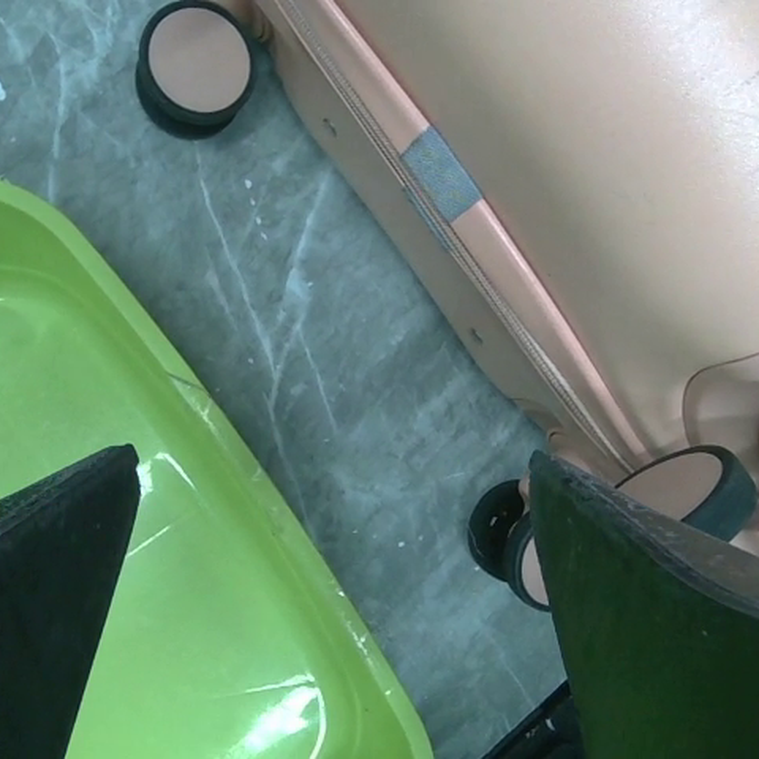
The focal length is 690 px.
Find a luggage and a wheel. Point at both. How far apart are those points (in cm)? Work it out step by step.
Luggage: at (691, 190), depth ≈ 17.6 cm
Wheel: at (500, 506), depth ≈ 35.2 cm
Offset in the image plane ≈ 11.4 cm
Depth offset = 35.2 − 17.6 = 17.6 cm
Distance = √(offset in the image plane² + depth offset²) = √(11.4² + 17.6²) = 21.0 cm
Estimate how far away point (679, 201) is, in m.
0.178
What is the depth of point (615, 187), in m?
0.185
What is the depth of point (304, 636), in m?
0.349
